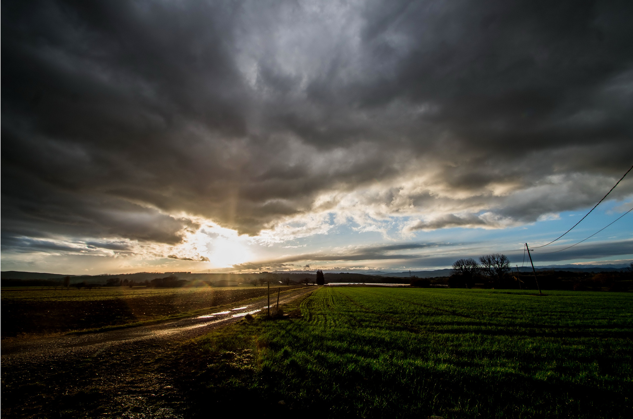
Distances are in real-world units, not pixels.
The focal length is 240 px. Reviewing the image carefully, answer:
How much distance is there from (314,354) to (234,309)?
25.7m

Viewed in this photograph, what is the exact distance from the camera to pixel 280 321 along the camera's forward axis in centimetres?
1939

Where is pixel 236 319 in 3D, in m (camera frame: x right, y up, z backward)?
(-7.41, -10.25, -22.48)

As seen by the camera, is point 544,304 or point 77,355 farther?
point 544,304

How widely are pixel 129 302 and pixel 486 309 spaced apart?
5811cm

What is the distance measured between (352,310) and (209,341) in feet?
55.2

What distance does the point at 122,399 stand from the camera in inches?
269

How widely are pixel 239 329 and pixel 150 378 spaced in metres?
8.44

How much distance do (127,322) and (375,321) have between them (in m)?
22.5

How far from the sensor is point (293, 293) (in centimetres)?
7638

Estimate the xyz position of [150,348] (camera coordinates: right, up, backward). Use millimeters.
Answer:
(-8685, -7278, -12586)

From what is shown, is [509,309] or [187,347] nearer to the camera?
[187,347]

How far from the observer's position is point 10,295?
2375 inches

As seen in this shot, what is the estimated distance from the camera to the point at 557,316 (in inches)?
815

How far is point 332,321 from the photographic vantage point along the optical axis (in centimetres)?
1914

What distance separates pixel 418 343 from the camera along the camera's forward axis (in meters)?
11.8

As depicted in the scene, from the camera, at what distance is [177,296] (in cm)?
6147

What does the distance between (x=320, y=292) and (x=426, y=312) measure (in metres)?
55.7

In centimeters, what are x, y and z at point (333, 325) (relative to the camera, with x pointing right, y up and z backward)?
(117, -818, -1698)

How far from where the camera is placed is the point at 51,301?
4422cm

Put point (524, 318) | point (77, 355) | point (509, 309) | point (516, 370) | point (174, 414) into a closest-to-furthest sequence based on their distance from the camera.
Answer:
point (174, 414), point (516, 370), point (77, 355), point (524, 318), point (509, 309)

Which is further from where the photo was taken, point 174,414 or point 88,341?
point 88,341

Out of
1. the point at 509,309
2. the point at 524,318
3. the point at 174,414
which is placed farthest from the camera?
the point at 509,309
